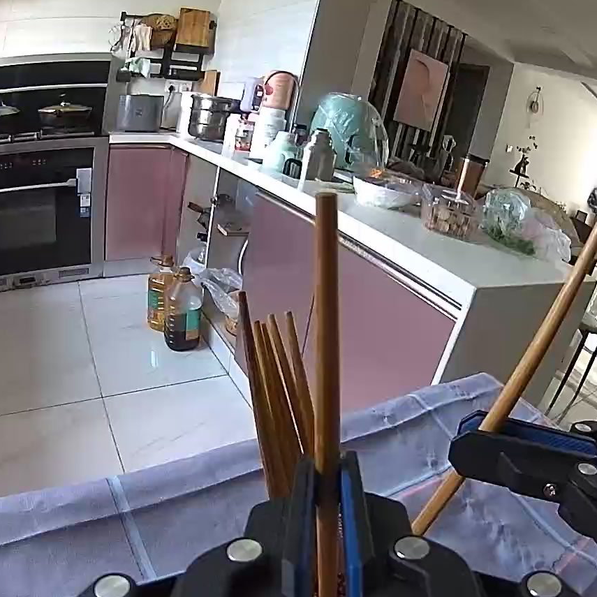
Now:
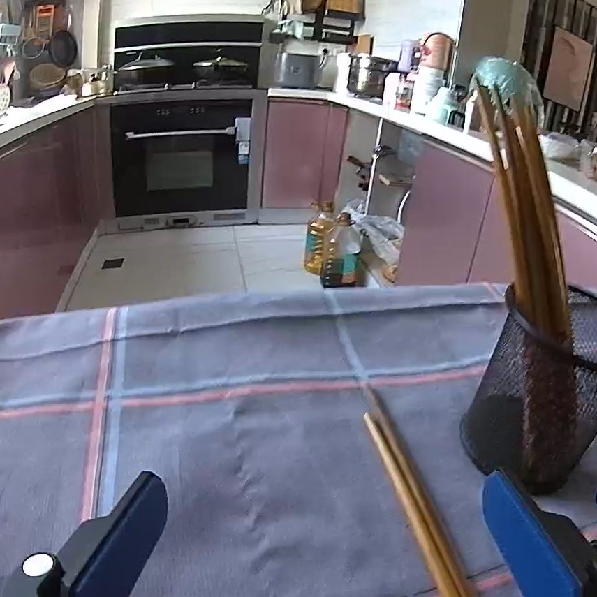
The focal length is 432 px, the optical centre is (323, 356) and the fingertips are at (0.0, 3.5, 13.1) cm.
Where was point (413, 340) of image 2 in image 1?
[205, 528]
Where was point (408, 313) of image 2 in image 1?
[199, 496]
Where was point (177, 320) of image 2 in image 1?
out of view
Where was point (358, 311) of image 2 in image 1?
[147, 505]
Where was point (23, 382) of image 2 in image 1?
out of view
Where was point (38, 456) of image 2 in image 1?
out of view
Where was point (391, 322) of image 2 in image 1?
[183, 510]
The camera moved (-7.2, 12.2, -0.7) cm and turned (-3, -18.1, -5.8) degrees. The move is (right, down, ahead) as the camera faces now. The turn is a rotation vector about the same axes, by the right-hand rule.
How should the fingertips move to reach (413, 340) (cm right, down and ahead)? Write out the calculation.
In image 1: (205, 528)
Lens distortion: too large to triangulate
Depth by eye ≈ 32.6 cm
Right of the camera = (x - centre x) · depth / focal length = (413 - 323) · 32.6 / 432 = 6.8 cm
Down from the camera = (y - centre y) · depth / focal length = (340 - 356) · 32.6 / 432 = -1.2 cm
Offset = (right, down, depth) - fingertips = (6.8, -1.2, 32.6) - (0.0, 3.5, 13.1) = (6.8, -4.7, 19.5) cm
Between the fingers? no
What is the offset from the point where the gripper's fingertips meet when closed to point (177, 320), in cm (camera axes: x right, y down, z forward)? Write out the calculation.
In image 1: out of view, so can't triangulate
Depth by eye ≈ 30.2 cm
Right of the camera ≈ -10.7 cm
Down from the camera ≈ -2.7 cm
Offset = (right, down, depth) - fingertips = (-10.7, -2.7, 30.2) - (0.0, 3.5, 13.1) = (-10.7, -6.2, 17.1) cm
Between the fingers? no
